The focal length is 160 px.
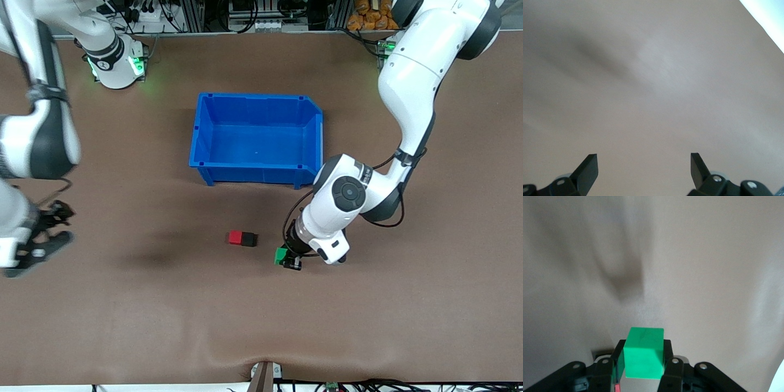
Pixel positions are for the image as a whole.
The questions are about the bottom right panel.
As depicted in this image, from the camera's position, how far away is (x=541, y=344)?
0.774 ft

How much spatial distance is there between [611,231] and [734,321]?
24.8cm

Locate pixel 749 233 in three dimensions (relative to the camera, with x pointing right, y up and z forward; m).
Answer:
(0.129, 0.085, 0.213)

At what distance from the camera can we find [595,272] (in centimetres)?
20.2

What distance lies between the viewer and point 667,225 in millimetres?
191

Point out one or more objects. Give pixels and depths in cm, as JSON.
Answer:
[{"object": "green cube", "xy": [644, 353], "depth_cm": 12.8}]

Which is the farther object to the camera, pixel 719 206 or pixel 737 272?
pixel 737 272

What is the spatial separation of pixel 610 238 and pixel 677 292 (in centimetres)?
11.8

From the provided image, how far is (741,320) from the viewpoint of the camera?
284 mm

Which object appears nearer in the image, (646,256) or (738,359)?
(646,256)

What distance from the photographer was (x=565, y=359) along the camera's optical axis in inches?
10.08

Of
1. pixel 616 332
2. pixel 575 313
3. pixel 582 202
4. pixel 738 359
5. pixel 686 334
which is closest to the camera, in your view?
pixel 582 202

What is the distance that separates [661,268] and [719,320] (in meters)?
0.144

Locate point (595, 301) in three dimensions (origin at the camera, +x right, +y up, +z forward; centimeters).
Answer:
(-8.3, -0.9, 22.1)

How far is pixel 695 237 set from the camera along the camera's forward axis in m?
0.203

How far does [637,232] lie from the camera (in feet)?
0.620

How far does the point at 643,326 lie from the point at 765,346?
268mm

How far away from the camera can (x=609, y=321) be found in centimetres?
23.9
